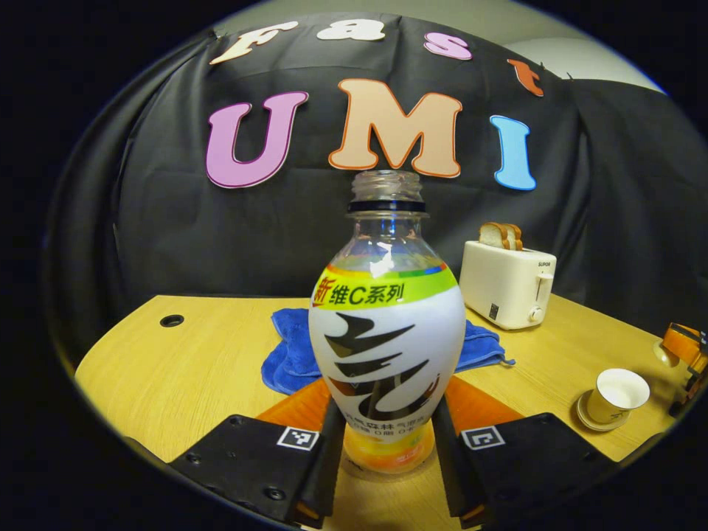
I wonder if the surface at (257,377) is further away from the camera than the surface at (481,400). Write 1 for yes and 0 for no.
1
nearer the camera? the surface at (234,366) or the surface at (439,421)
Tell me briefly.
the surface at (439,421)
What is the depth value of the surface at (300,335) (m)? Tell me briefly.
Estimated at 0.310 meters.
